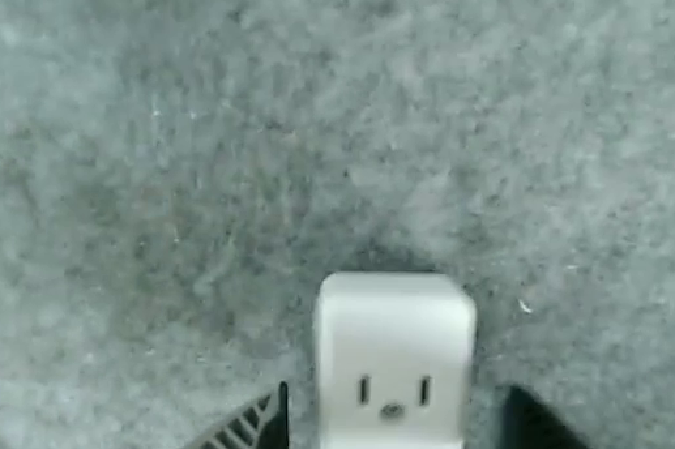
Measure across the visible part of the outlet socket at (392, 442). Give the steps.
Physical size ≈ 2.7 cm
Endpoints: (320, 442), (462, 442)
Size in the image = 462 - 320 = 142 px
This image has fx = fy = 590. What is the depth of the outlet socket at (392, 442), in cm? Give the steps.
Distance = focal length · physical size / size in the image = 590 · 2.7 / 142 = 11.2 cm
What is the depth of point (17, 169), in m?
0.13
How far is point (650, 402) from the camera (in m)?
0.13
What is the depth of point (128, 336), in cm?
14.2
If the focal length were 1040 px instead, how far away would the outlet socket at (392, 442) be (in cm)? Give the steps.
Distance = focal length · physical size / size in the image = 1040 · 2.7 / 142 = 19.8 cm
